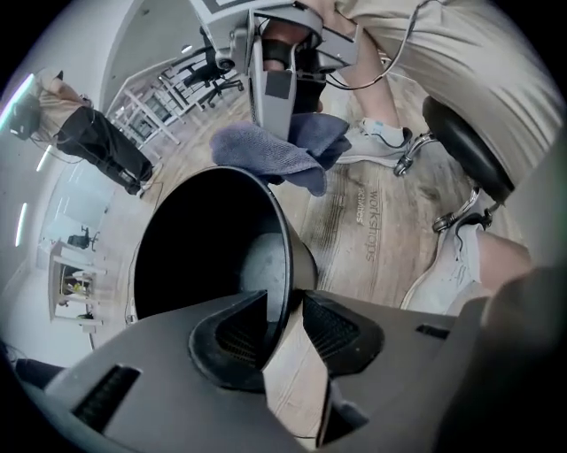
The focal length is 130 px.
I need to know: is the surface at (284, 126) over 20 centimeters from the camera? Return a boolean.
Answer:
false
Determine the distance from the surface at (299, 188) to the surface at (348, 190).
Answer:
14.7 centimeters
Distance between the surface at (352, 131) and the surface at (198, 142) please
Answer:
101.7 centimeters
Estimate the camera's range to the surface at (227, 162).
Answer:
11.9 centimeters
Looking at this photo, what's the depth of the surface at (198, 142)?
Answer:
78.8 centimeters
